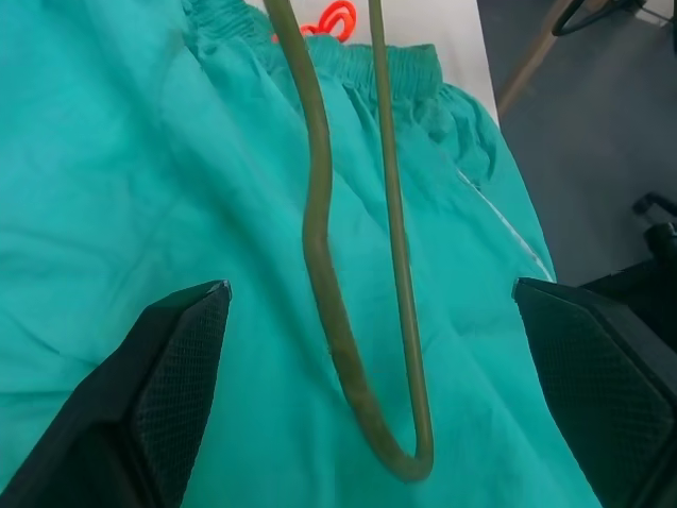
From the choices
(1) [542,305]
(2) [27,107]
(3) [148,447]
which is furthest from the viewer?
(2) [27,107]

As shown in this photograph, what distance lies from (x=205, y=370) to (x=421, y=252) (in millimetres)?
114

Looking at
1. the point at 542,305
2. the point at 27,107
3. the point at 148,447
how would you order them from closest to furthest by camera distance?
1. the point at 148,447
2. the point at 542,305
3. the point at 27,107

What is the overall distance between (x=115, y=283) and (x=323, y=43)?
0.572 ft

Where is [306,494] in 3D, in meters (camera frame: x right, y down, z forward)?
(-0.009, 0.066, 0.114)

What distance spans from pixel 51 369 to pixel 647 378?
137 mm

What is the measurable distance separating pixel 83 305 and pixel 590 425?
133 mm

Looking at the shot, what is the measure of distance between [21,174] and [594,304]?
180 mm

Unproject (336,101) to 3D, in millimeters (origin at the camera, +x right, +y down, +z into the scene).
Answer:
(-1, -75, 206)

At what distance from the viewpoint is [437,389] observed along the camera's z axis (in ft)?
0.434

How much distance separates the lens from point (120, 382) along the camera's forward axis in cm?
6.3

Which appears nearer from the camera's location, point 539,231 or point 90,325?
point 90,325

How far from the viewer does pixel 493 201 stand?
0.733 ft

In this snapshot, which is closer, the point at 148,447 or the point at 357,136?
the point at 148,447

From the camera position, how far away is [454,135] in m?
0.245

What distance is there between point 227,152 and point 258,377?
8.4cm

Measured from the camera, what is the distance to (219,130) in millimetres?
163

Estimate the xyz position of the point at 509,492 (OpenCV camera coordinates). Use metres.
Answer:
(0.048, 0.067, 0.116)

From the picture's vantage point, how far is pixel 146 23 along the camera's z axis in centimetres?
18.5

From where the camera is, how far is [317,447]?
4.81 inches

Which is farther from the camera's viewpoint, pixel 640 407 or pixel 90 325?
pixel 90 325

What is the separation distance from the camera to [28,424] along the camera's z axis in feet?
0.363

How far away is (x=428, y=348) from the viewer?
0.141 meters
